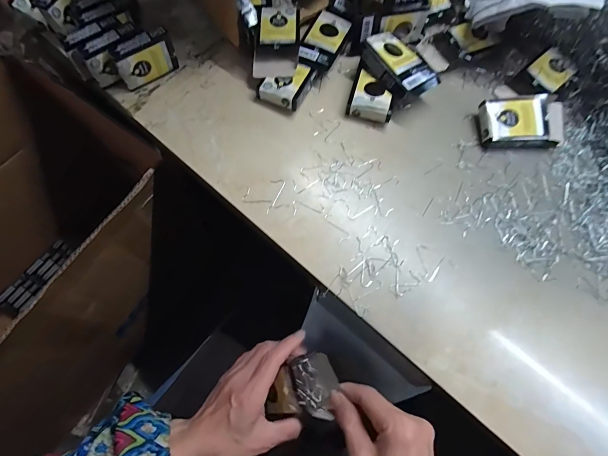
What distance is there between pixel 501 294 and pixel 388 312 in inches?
4.90

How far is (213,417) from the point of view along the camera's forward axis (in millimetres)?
327

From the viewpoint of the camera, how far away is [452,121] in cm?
45.5

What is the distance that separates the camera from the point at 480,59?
1.611 ft

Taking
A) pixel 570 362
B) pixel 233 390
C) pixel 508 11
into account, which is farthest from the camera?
pixel 508 11

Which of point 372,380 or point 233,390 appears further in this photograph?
point 372,380

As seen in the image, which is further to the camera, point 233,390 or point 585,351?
point 585,351

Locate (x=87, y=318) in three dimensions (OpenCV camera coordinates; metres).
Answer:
(-0.314, 0.131, 0.487)

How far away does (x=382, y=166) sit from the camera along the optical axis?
1.404 ft

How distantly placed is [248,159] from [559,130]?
38.1 cm

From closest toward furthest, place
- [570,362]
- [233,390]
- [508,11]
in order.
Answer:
[233,390]
[570,362]
[508,11]

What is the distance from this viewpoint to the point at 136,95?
43.4 centimetres

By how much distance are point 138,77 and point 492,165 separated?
45.0 cm

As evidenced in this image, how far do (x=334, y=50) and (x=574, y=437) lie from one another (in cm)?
49.4

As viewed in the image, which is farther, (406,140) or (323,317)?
(406,140)

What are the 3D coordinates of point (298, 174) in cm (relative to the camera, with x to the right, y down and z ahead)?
(-0.8, -6.4, 41.4)

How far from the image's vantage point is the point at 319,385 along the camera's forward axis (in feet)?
1.131

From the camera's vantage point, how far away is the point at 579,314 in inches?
15.08

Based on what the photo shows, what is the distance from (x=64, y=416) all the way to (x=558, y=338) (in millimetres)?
725

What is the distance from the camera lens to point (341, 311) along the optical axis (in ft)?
1.274

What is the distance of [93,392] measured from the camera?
24.49 inches

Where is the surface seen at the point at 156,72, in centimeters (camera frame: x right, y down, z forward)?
(-18.9, -19.9, 43.3)

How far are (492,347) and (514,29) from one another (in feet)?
1.403
